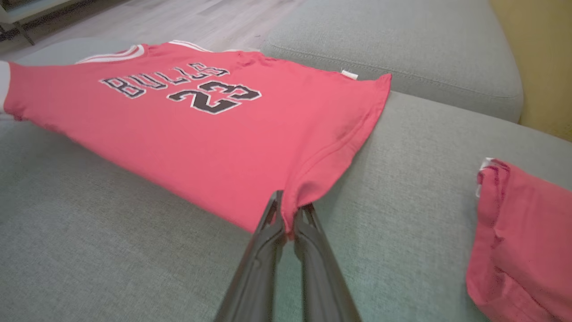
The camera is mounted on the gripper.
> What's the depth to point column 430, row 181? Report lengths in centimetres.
I'd say 20.2cm.
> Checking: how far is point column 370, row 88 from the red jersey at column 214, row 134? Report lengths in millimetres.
My estimate is 221mm.
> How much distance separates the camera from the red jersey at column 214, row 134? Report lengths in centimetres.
Maybe 20.2cm.
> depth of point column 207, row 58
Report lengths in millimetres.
346mm from the camera.
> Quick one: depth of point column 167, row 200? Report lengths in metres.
It's roughly 0.189m from the lens.
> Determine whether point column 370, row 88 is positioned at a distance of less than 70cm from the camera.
Yes
